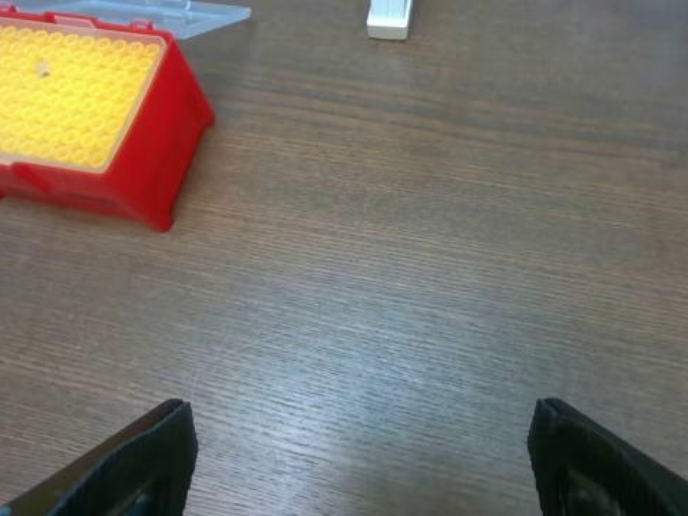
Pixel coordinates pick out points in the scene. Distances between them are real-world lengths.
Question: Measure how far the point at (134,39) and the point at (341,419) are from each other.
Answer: 21.4 centimeters or so.

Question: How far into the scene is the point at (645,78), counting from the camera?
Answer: It's roughly 27.2 centimeters from the lens.

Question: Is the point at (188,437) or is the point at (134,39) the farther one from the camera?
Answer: I'd go with the point at (134,39).

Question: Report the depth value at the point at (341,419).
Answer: Roughly 21.9 centimeters.

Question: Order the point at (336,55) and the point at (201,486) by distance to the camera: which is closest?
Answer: Closer: the point at (201,486)

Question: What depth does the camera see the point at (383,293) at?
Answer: Approximately 23.9 centimeters.

